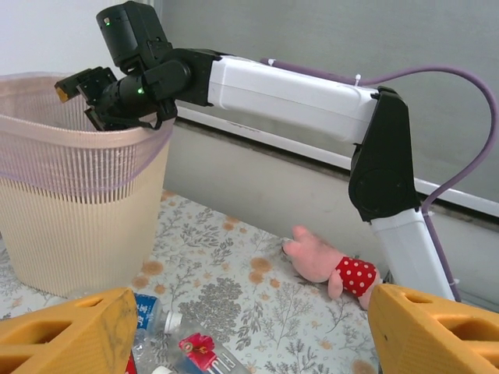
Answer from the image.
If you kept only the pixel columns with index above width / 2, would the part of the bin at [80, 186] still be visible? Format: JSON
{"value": "no"}
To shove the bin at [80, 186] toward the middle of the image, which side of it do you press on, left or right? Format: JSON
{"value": "left"}
